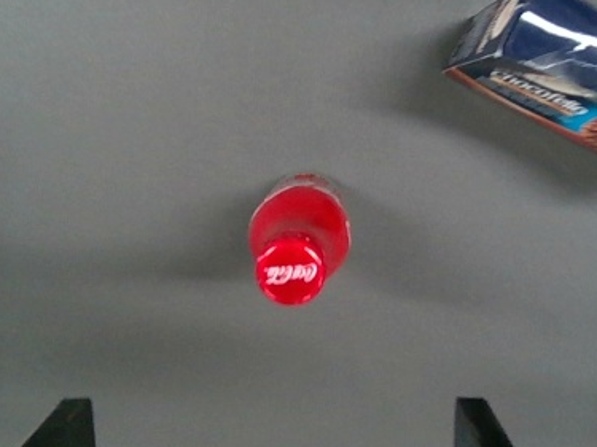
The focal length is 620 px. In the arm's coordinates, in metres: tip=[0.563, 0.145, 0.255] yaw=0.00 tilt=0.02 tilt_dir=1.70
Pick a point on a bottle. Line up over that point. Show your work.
Bottle: at (301, 239)
Spot straight below the gripper: (284, 309)
Error right in the picture ~ 0.008 m
Error up in the picture ~ 0.027 m
Picture right, in the arm's axes = (cos(yaw), sin(yaw)) = (cos(0.00), sin(0.00)) = (1.000, 0.000)
Picture up, in the arm's axes = (-sin(yaw), cos(yaw)) = (0.000, 1.000)
Move = error right * picture right + error up * picture up = 0.008 * (1.000, 0.000) + 0.027 * (0.000, 1.000) = (0.008, 0.027) m
New position = tip + move = (0.563, 0.145) + (0.008, 0.027) = (0.571, 0.172) m
Distance to move = sqrt(0.008**2 + 0.027**2) = 0.028 m
Already lined up (within 0.02 m)? 0.028 >= 0.02, so no
